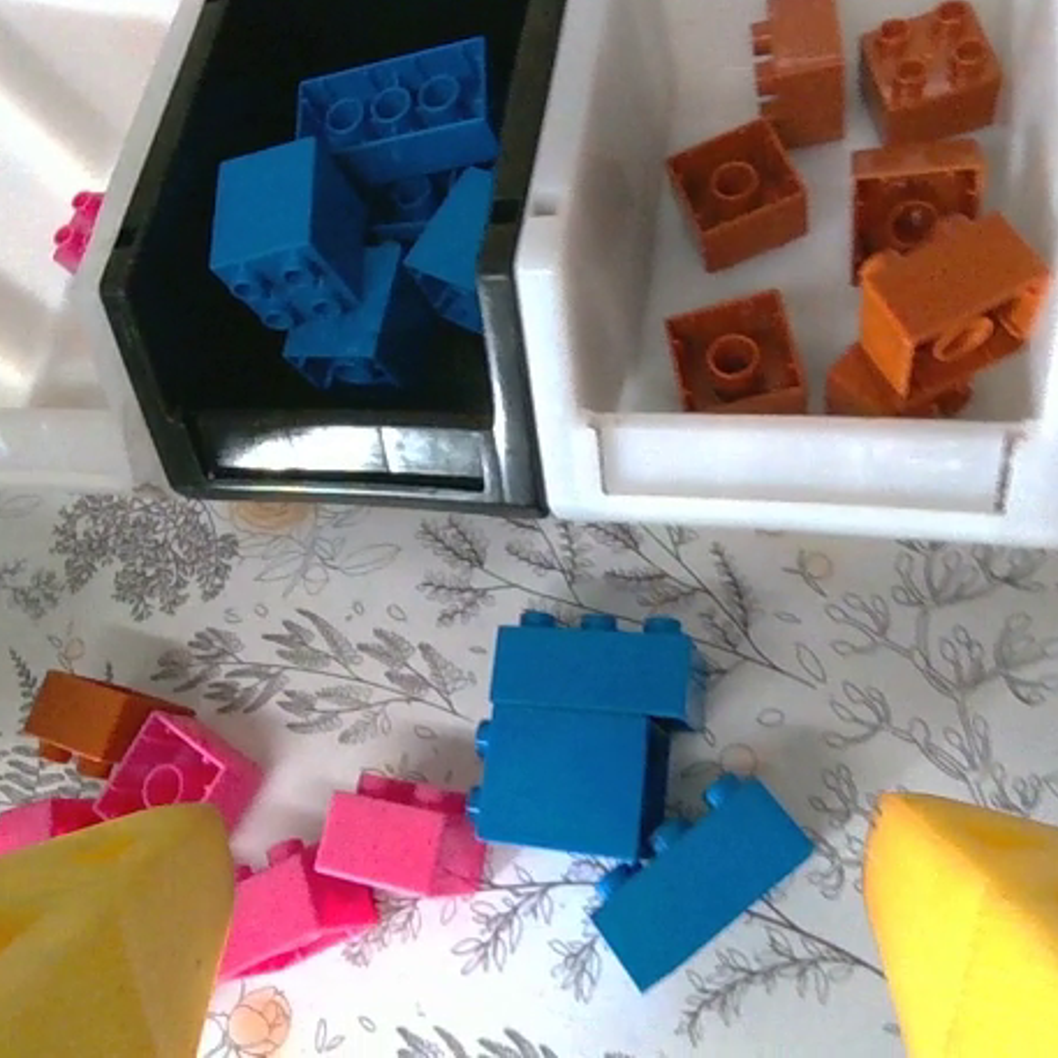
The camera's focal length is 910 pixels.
Compute the real length of the long blue brick at (711, 867).
4.7cm
What depth would a depth sensor at the camera report for the black container?
25.6cm
camera to the orange-brown brick at (929, 68) distance pls
25.5cm
Which is closer to the camera if you compare the pink brick at (177, 762) and the long blue brick at (711, 867)?
the long blue brick
